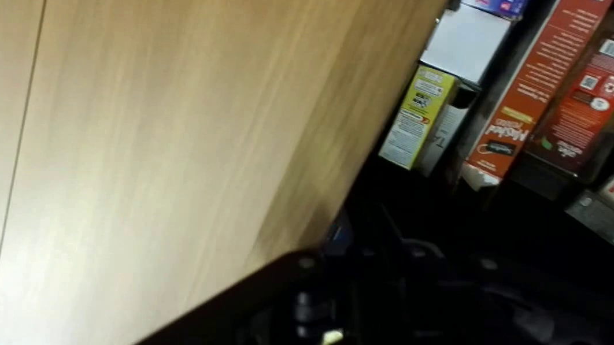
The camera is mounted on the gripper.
Depth estimate for the yellow box, please. (in cm) Leave out the unit. -> 56.1
Looking at this photo, what's the depth of the spot at pixel (556, 124)? (in cm) Leave out the unit. -> 54.0
Tell me how far into the scene the spot at pixel (522, 43) sits, measured from the camera. (in cm) Leave out the unit. -> 51.8
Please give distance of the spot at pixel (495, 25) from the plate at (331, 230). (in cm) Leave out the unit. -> not in view
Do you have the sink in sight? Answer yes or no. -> no
Quick one: depth of the white box at (466, 43)? (in cm) Leave out the unit. -> 54.9
